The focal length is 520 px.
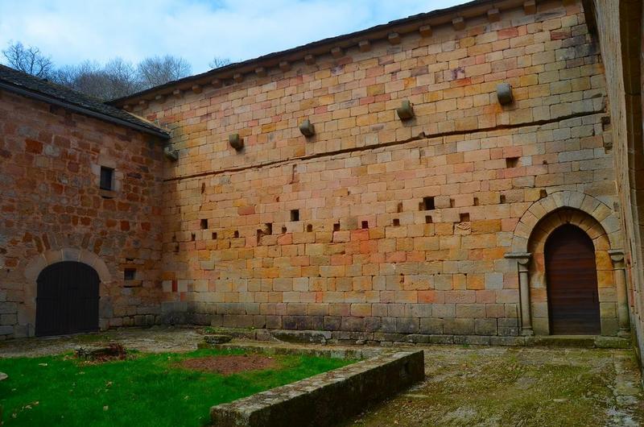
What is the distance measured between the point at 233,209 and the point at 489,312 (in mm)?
6193

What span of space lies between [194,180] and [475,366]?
8.59m

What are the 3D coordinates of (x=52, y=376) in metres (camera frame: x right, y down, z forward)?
(-3.16, 1.92, 6.11)

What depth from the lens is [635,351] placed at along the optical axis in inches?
267

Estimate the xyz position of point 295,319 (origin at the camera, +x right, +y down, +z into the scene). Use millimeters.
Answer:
(-571, 2240, 11008)

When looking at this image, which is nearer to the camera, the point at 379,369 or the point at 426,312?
the point at 379,369

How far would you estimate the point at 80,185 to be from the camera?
11.7m

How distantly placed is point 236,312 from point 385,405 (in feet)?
24.3

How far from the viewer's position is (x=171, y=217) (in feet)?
43.8

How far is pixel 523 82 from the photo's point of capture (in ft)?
30.9

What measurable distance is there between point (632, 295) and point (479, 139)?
12.8 ft

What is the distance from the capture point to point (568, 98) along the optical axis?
356 inches

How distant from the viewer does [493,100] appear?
31.5 ft

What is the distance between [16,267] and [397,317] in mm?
7508

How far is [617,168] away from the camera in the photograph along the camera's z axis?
7578mm

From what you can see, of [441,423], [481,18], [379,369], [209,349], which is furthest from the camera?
[481,18]

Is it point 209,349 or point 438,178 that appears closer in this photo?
point 209,349

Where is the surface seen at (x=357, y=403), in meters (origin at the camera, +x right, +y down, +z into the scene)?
(0.32, 1.68, 4.61)

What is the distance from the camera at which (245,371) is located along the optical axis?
6.14 meters

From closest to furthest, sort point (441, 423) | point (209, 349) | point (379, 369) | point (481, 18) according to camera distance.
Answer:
point (441, 423)
point (379, 369)
point (209, 349)
point (481, 18)

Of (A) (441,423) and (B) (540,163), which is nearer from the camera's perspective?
(A) (441,423)

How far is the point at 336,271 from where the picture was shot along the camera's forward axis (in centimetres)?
1070

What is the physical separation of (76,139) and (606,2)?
36.4 feet
